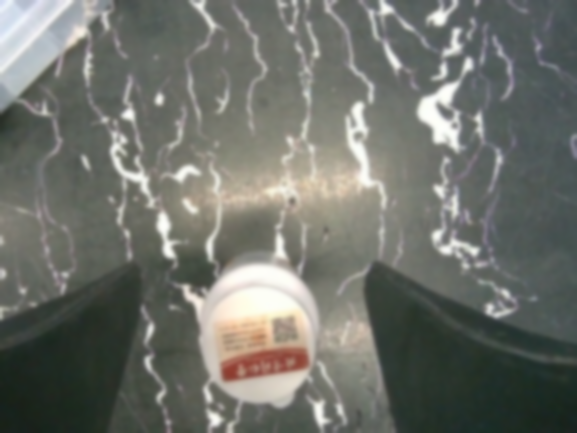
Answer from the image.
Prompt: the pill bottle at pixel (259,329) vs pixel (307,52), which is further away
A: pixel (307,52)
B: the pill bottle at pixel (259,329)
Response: A

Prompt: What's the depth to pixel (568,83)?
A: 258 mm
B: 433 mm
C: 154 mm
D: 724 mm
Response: A

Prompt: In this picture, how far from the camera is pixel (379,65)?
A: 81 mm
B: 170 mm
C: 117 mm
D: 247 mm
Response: D

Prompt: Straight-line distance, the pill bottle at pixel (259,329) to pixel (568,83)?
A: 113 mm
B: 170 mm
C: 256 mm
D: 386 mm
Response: C

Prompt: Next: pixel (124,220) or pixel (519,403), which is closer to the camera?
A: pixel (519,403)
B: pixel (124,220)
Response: A

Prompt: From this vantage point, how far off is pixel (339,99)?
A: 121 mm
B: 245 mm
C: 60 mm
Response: B

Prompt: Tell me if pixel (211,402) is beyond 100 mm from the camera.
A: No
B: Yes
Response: B

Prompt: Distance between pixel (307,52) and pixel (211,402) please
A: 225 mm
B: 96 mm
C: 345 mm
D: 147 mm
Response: A

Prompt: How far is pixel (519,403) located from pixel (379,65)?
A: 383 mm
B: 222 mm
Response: B

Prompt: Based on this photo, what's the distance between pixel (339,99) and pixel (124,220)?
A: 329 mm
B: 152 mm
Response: B

